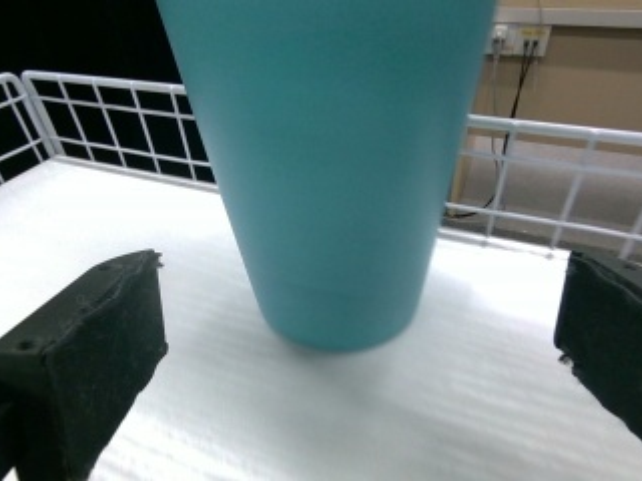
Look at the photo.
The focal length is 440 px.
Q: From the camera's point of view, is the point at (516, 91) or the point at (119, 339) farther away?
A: point at (516, 91)
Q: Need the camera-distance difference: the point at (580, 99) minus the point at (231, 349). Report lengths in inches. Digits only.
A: 46.0
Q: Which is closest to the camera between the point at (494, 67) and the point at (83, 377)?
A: point at (83, 377)
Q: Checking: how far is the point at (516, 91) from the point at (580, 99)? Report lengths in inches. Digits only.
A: 7.4
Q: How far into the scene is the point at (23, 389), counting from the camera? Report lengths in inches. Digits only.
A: 2.3
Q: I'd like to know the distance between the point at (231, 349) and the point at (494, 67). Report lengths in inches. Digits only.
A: 56.8
